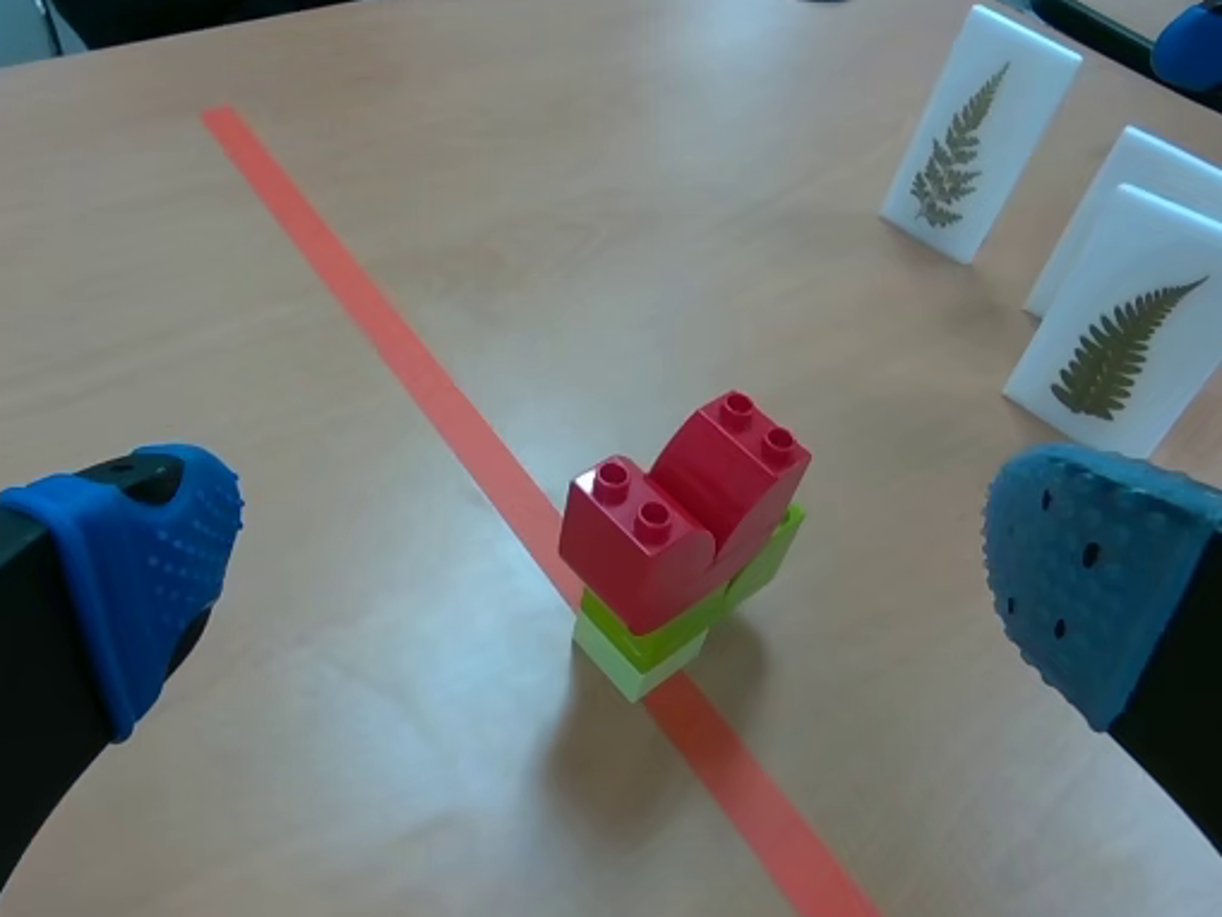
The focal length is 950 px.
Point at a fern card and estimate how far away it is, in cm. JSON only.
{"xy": [1002, 82], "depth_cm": 43.4}
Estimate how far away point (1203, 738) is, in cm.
8.3
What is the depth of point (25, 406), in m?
0.373
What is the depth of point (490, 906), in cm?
26.8
